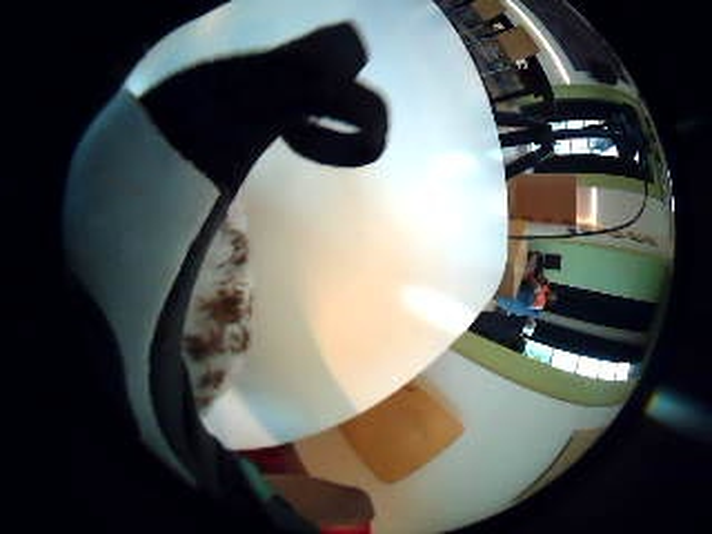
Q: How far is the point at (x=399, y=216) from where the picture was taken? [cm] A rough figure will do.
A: 11 cm.
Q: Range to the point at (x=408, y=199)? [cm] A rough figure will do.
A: 11 cm.
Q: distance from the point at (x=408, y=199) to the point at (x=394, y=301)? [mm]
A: 71 mm.
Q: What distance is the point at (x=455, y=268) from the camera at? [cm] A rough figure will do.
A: 15 cm.
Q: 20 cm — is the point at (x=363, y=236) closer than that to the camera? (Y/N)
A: Y.
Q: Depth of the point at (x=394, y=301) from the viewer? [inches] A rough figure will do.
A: 5 in.
